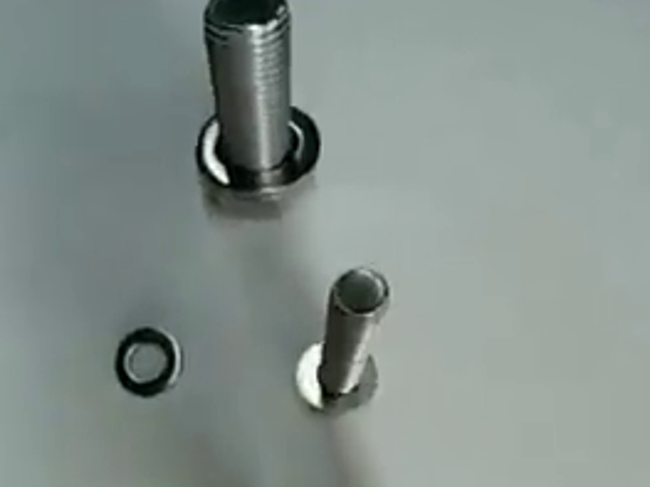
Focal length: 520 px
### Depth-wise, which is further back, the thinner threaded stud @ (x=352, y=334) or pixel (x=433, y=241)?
pixel (x=433, y=241)

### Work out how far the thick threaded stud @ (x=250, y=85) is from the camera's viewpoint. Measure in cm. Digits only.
11.8

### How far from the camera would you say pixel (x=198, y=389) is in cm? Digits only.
13.1

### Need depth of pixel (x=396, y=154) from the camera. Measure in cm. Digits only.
17.3

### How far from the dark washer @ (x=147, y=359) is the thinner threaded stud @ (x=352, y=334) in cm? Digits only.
7.0

